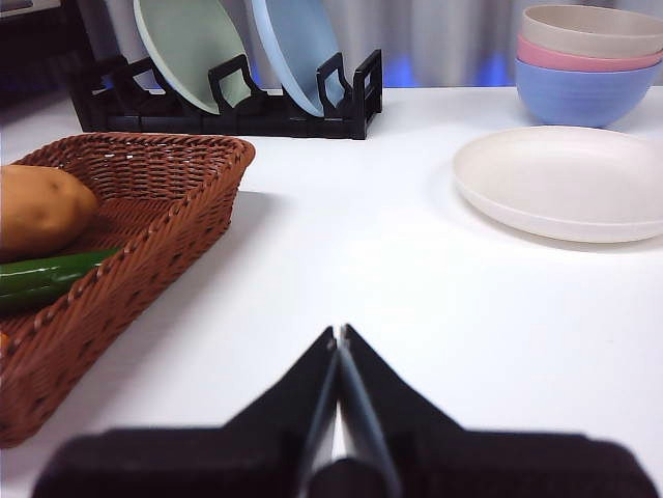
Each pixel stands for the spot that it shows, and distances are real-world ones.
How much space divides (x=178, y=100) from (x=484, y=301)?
522mm

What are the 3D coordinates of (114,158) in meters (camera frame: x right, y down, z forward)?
(-0.199, -0.079, 0.416)

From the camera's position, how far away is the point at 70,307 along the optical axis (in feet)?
0.706

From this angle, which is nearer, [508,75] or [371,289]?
[371,289]

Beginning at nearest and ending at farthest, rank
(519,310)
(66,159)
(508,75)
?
(519,310) < (66,159) < (508,75)

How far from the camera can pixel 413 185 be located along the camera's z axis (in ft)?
1.451

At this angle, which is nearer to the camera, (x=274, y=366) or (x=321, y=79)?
(x=274, y=366)

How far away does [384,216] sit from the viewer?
395mm

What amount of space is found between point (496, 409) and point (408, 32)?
24.45 inches

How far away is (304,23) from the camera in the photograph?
0.593m

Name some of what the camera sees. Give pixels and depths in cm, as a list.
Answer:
- cucumber (48, 275): 28.0 cm

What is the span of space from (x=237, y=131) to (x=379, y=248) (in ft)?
1.045

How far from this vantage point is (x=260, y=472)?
53 mm

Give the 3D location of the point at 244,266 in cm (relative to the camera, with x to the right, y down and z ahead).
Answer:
(-7.0, 1.4, 34.4)

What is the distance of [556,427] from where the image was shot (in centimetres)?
21.8

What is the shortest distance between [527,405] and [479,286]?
0.093 m

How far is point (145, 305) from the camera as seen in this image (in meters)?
0.301

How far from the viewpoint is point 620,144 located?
440mm
